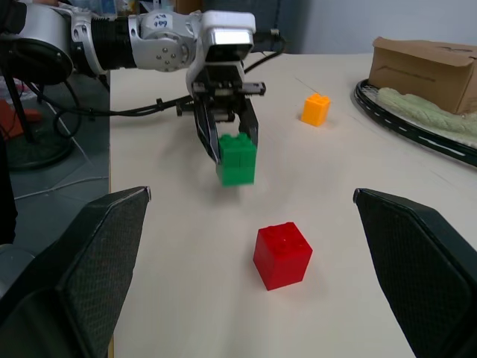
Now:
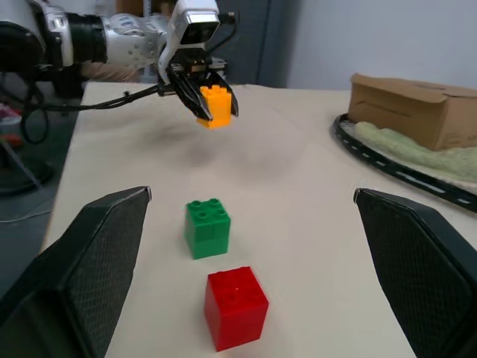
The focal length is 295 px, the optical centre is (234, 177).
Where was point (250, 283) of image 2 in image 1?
[296, 235]
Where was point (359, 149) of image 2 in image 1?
[381, 115]
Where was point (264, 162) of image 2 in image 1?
[291, 130]
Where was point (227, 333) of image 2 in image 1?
[277, 275]
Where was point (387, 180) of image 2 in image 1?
[409, 144]
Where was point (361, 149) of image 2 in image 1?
[383, 115]
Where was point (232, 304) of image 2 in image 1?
[282, 251]
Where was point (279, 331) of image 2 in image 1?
[318, 275]
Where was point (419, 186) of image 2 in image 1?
[441, 149]
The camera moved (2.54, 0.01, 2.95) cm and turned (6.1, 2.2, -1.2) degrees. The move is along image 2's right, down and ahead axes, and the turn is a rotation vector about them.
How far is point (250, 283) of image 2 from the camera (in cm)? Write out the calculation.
In image 1: (296, 235)
Lens distortion: small
With the camera's turn undone = (296, 235) rotated by (-6.1, -2.2, 1.2) degrees = (284, 269)
Disparity in x = 284 - 250 = 34 px
Pixels from centre = 284 - 234 = 50 px
Depth = (focal length × move right - pixels from centre × move ahead) / disparity = (295 × 2.54 - 50 × 2.95) / 34 = (749.3 - 147.5) / 34 = 601.8 / 34 = 17.7 cm
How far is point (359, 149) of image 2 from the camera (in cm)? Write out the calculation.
In image 1: (381, 115)
Lens distortion: small
With the camera's turn undone = (381, 115) rotated by (-6.1, -2.2, 1.2) degrees = (366, 151)
Disparity in x = 366 - 359 = 7 px, too small to triangulate
Estimated depth ≈ 46.7 cm
